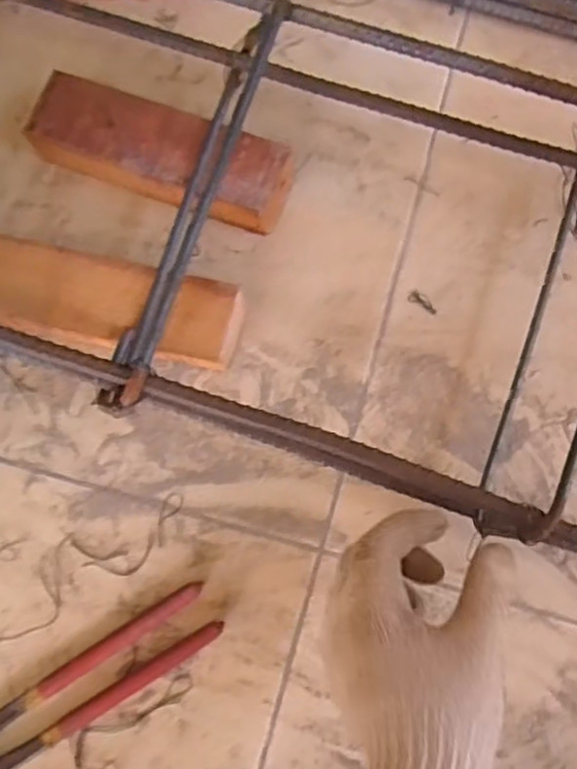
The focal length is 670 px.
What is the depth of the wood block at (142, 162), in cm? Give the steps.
Edge pixels: (32, 108), (289, 193)
Actual size ≈ 21.1 cm
Apparent size = √((289 − 32)² + (193 − 108)²) = 271 px
Distance = focal length × actual size / apparent size = 670 × 21.1 / 271 = 52.2 cm
